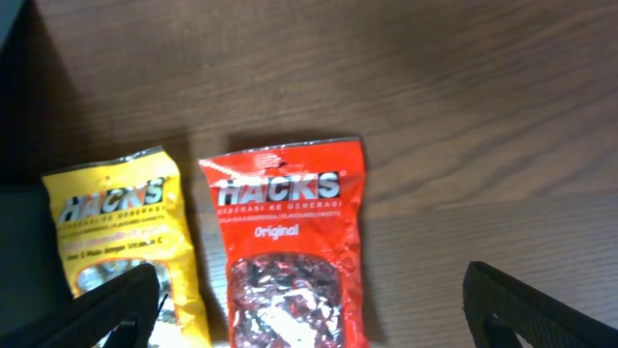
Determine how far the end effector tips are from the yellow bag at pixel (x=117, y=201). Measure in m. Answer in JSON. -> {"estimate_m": 0.200}
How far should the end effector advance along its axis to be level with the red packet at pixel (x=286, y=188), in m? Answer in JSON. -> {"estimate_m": 0.122}
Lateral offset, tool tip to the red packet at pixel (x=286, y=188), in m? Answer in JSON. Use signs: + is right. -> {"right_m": -0.015}
